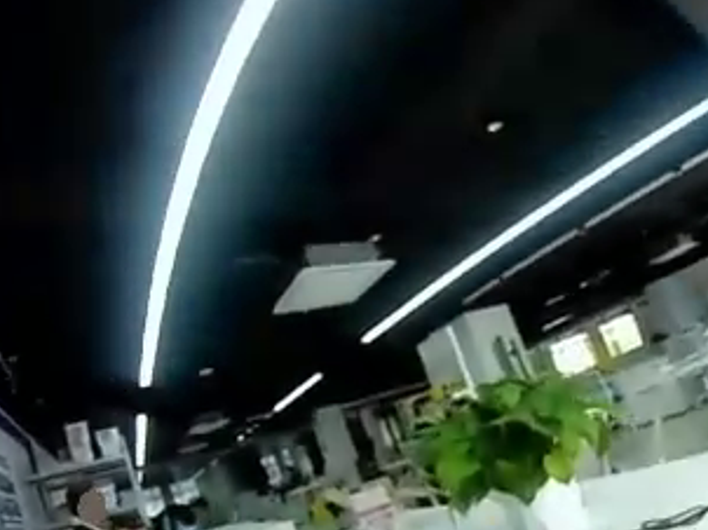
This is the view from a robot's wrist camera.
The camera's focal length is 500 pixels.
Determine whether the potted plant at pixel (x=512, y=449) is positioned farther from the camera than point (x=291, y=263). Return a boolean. False
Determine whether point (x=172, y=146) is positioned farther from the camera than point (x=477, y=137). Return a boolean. False
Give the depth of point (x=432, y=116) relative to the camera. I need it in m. 3.01 m
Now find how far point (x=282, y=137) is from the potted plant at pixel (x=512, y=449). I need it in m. 2.52 m
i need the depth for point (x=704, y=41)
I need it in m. 2.44 m
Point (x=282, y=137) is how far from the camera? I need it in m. 2.91 m
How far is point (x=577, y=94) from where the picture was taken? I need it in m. 2.94 m
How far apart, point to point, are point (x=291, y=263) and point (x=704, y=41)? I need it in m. 3.59 m
